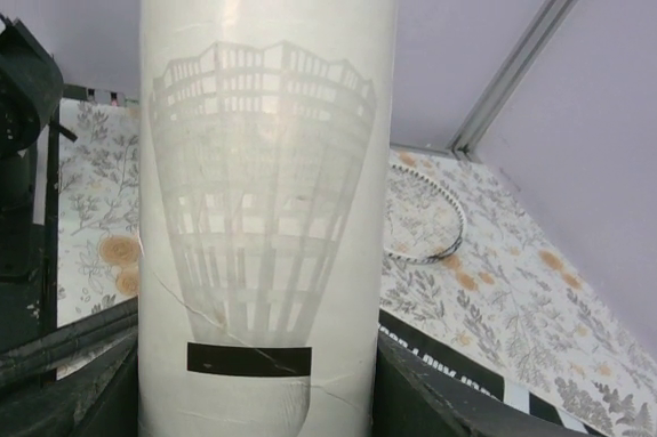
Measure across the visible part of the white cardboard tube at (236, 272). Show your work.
Physical size ≈ 5.2 cm
Endpoints: (142, 272), (380, 274)
Size in pixels = √((380 - 142)² + (274 - 272)²) = 238 px
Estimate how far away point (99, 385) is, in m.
0.100
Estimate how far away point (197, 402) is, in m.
0.102
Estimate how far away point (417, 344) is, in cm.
47.4
